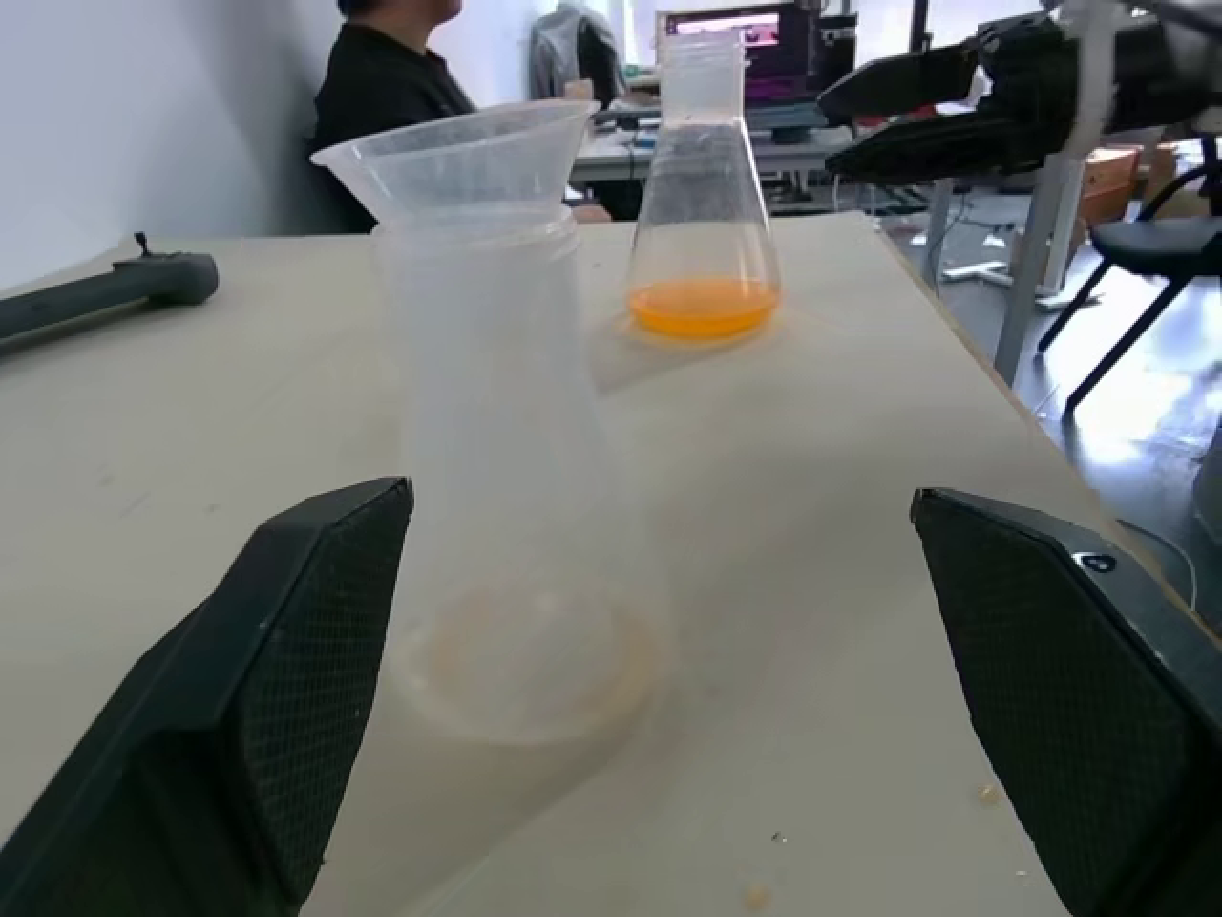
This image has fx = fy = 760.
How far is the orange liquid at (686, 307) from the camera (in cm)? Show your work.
Actual size ~ 8.6 cm
Opposite edges: (631, 307), (776, 307)
Size in pixels = 776 - 631 = 145 px
Distance from the camera = focal length * actual size / size in pixels = 760 * 8.6 / 145 = 45.1 cm
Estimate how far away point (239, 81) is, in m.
0.905
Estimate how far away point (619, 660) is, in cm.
21.6
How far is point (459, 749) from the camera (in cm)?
19.1
